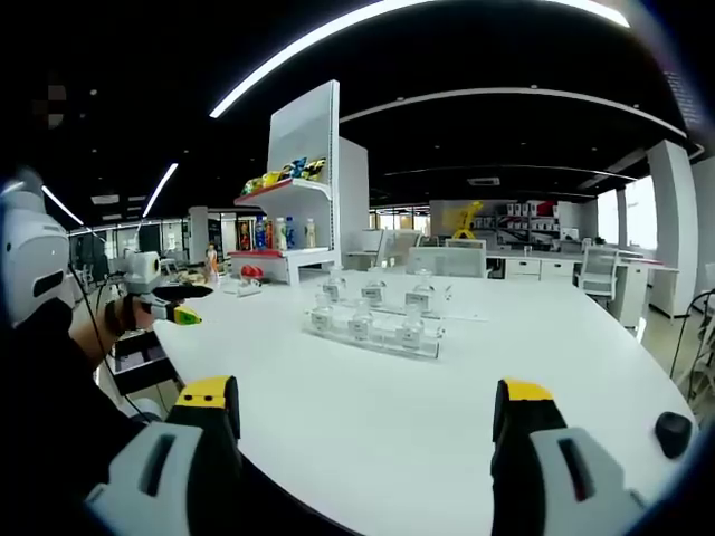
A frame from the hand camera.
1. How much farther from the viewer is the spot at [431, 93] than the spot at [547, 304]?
~159 cm
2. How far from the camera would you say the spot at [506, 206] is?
~554 cm
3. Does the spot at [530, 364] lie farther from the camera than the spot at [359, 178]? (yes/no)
no
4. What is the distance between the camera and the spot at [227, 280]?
~125 cm
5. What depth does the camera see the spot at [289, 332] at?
~57 cm
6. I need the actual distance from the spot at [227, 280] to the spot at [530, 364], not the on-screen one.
~147 cm
